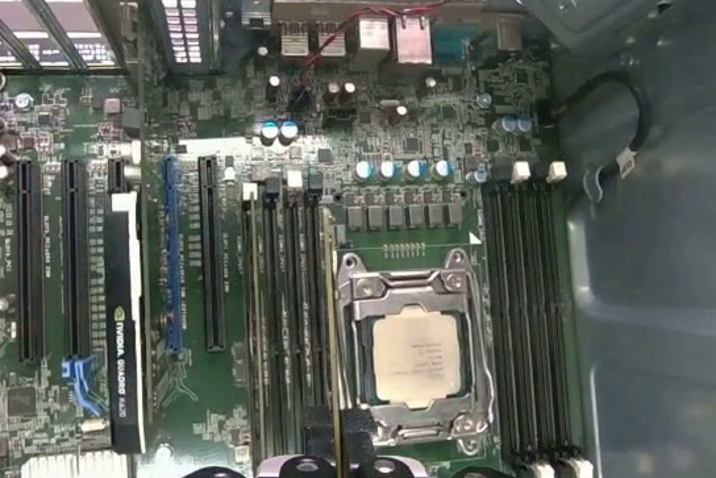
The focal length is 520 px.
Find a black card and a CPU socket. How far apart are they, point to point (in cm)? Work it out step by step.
Black card: pixel (124, 316), depth ≈ 17.5 cm
CPU socket: pixel (416, 356), depth ≈ 25.2 cm
Gap in the image plane ≈ 11.9 cm
Depth gap = 25.2 - 17.5 = 7.7 cm
Distance = √(gap in the image plane² + depth gap²) = √(11.9² + 7.7²) = 14.2 cm
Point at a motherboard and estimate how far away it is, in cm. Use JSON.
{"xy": [212, 104], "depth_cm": 25.5}
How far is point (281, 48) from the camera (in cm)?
25.1
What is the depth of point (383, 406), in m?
0.25
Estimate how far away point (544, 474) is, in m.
0.24
